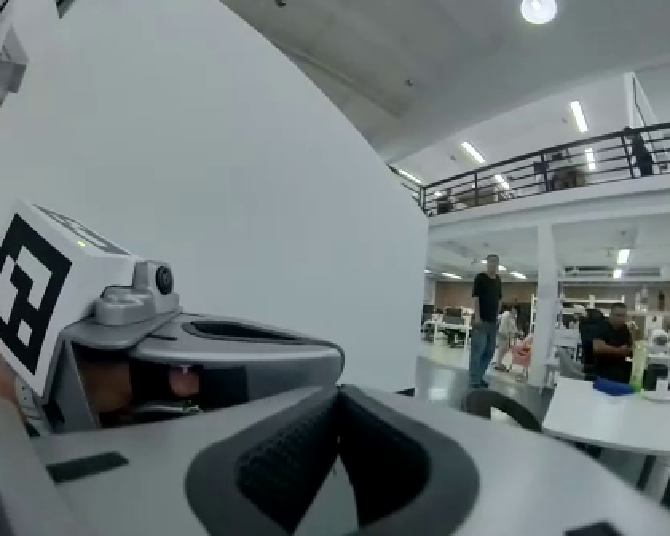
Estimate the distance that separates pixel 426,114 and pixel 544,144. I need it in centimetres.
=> 331.6 centimetres
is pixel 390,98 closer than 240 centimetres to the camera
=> No
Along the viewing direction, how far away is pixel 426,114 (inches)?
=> 196.0 inches
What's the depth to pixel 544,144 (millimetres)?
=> 4629 millimetres
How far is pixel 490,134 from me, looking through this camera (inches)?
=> 202.0 inches
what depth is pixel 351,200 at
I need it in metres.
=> 1.898 metres
